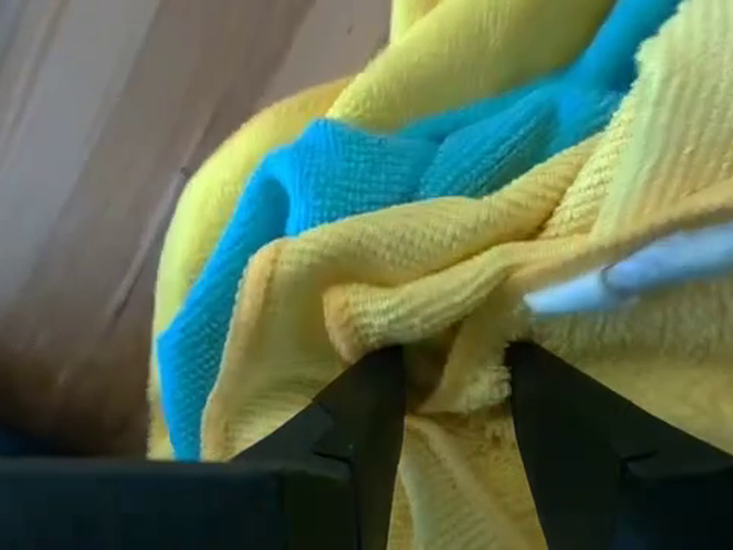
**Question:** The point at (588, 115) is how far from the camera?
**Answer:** 9 cm

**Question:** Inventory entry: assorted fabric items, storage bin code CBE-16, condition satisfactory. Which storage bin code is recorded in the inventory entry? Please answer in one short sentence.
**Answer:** The recorded storage bin code is CBE-16.

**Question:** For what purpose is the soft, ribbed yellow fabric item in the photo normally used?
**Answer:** Wiping and drying surfaces

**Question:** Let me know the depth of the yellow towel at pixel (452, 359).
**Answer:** 10 cm

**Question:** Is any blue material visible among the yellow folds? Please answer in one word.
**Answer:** Yes

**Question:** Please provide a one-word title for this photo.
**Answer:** Towels

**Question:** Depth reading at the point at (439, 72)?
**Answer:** 10 cm

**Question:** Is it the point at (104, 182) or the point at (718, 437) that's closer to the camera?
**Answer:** the point at (718, 437)

